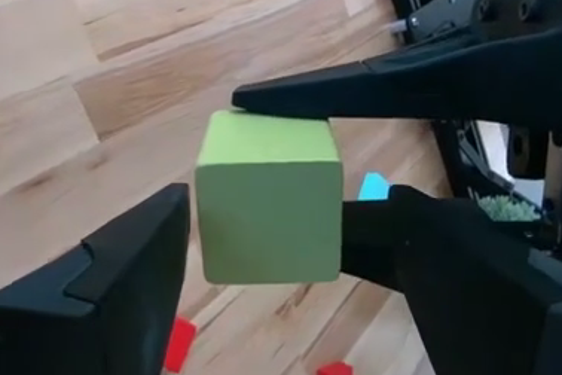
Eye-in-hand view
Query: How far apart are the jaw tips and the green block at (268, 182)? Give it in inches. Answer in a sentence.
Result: The distance from the fingertips to the green block at (268, 182) is 0.4 inches.
